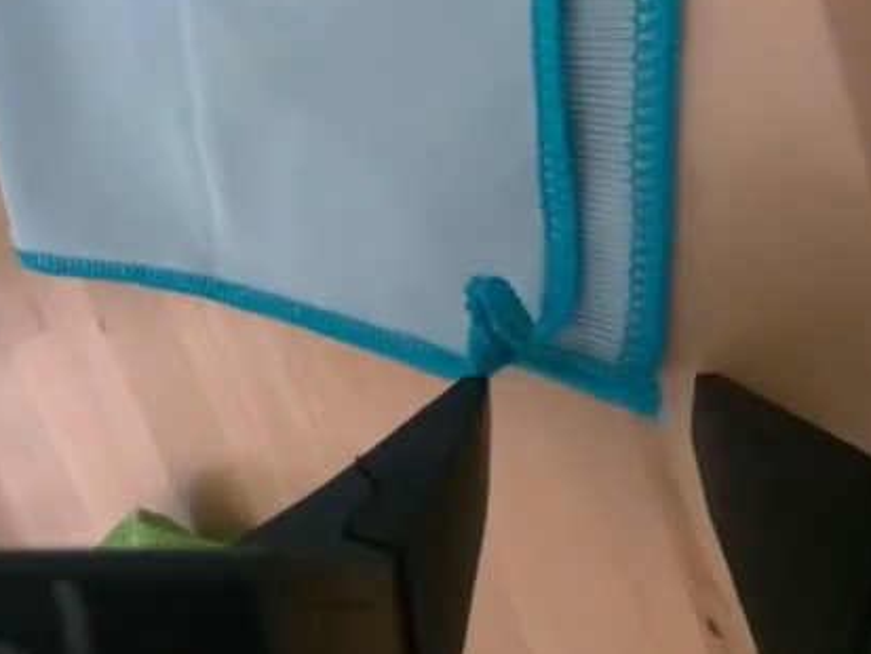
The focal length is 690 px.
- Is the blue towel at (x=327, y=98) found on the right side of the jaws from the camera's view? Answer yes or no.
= no
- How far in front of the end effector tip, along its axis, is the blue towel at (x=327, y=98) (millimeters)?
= 39
